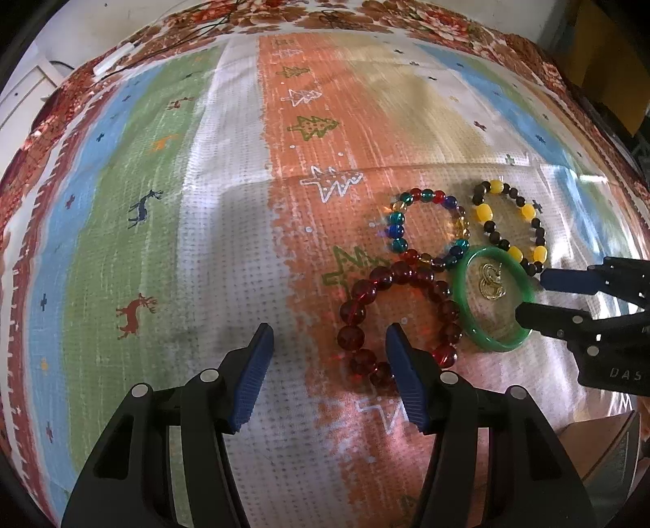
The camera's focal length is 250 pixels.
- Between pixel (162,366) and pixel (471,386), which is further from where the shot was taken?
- Pixel (162,366)
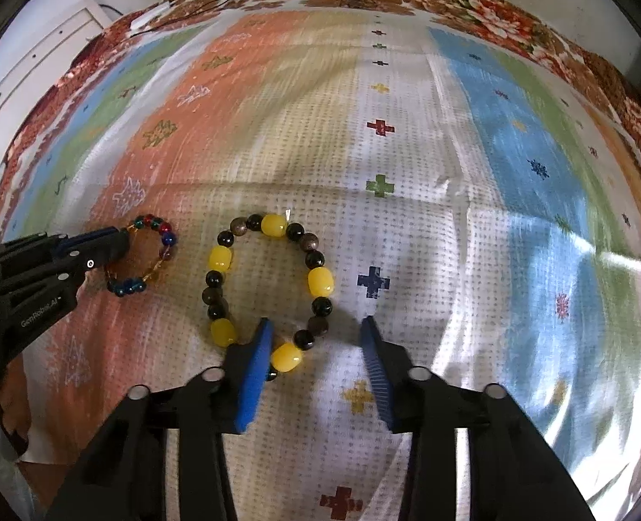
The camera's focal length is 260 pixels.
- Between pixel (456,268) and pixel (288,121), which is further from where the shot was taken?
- Pixel (288,121)
